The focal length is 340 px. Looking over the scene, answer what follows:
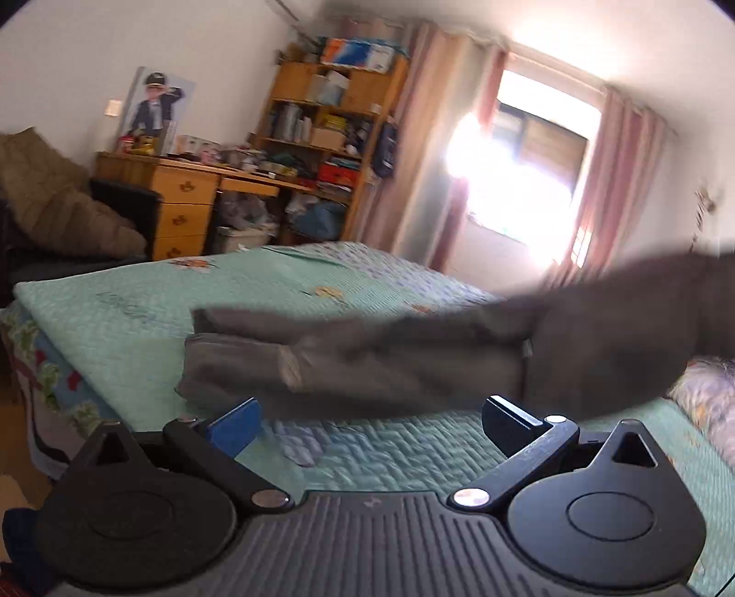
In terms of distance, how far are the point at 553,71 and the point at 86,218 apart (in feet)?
10.628

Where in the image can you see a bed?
[138, 321]

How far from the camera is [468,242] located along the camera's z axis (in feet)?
8.570

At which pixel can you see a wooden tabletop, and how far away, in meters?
(222,172), 1.426 meters

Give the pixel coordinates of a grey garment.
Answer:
(368, 363)

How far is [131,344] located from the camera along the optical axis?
337 mm

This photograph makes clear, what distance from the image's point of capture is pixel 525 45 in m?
1.939

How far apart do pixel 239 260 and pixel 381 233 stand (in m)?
1.836

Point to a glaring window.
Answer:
(528, 160)

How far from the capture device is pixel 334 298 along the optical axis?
2.603ft

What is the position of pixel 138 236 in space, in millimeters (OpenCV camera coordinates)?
(-780, -268, 923)

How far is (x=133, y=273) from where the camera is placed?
1.712 ft

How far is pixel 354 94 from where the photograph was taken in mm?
2111

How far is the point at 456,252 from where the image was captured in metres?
2.646

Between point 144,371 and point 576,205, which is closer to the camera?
point 144,371

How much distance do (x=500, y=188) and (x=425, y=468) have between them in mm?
3206

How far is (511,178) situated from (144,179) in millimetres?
3074

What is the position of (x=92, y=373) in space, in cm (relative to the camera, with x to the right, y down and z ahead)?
(-28.9, 5.8, 26.2)

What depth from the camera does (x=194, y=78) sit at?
1441 mm

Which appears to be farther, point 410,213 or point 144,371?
point 410,213

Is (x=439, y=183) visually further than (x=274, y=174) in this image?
Yes

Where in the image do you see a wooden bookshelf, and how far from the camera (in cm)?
(331, 115), 227.9 cm
